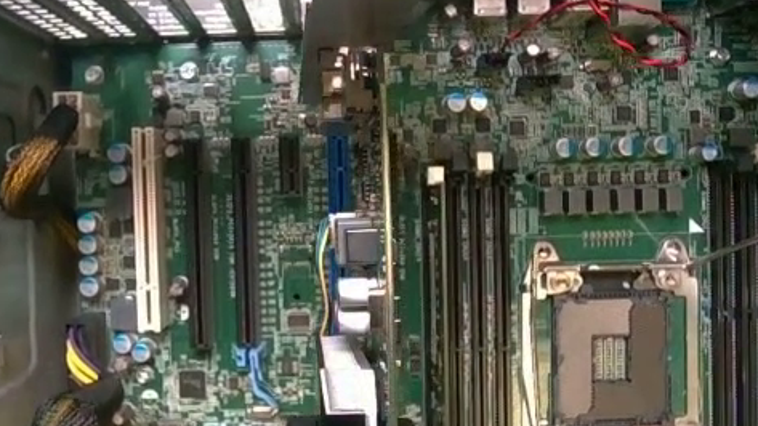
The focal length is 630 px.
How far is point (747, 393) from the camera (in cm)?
26.7
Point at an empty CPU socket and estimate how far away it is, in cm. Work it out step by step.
Pixel: (608, 353)
Edge pixels: (553, 359), (665, 359)
Size in the image = 665 - 553 = 112 px
Actual size: about 4.8 cm
Depth = focal length * actual size / size in the image = 630 * 4.8 / 112 = 27.0 cm
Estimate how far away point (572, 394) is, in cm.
27.1
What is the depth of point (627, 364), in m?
0.272
